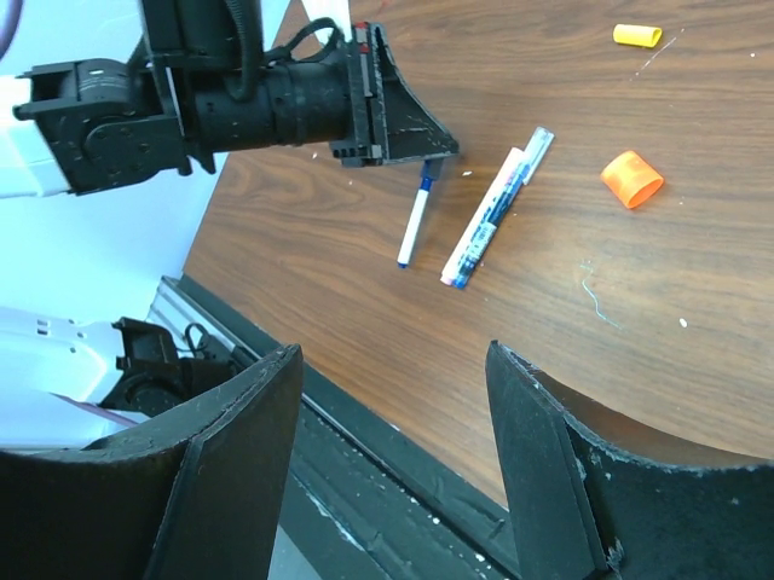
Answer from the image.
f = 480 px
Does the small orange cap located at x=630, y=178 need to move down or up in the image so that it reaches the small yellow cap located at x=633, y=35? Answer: up
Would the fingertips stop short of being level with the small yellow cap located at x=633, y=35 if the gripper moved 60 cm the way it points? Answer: no
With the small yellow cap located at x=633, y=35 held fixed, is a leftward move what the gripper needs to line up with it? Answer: no
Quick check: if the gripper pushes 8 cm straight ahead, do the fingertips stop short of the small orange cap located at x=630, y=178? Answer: yes
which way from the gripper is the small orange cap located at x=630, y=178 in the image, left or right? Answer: right
